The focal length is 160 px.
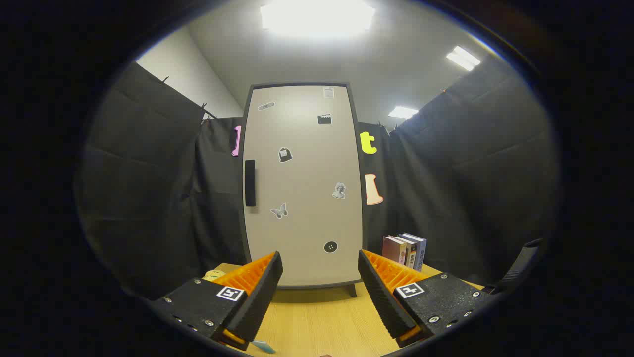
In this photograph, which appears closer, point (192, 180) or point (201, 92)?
point (192, 180)

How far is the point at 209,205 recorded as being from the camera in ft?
3.163

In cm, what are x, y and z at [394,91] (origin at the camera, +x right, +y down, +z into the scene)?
(127.8, -187.5, 218.1)

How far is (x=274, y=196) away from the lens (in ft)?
1.296

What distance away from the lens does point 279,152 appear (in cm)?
41.0

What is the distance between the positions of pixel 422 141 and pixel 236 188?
55.89 inches

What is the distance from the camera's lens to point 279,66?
5.143ft

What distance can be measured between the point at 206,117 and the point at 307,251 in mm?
1710

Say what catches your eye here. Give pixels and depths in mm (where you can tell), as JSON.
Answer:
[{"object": "black bar", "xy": [517, 268]}, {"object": "tall beige cabinet", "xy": [302, 188], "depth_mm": 406}, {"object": "black handle", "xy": [250, 182], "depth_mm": 384}, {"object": "wooden table", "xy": [317, 322]}]

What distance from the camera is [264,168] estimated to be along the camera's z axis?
0.401 m

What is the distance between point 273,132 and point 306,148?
0.107 meters

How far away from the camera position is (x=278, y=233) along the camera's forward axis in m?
0.382

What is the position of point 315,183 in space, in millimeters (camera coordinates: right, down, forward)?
(-14, -5, 411)

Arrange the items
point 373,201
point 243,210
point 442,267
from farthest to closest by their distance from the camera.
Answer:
point 373,201 → point 442,267 → point 243,210

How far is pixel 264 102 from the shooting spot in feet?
1.375

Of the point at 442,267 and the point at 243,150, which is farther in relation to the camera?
the point at 442,267

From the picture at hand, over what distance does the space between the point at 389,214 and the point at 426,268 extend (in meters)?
0.879

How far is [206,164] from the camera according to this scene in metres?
1.017
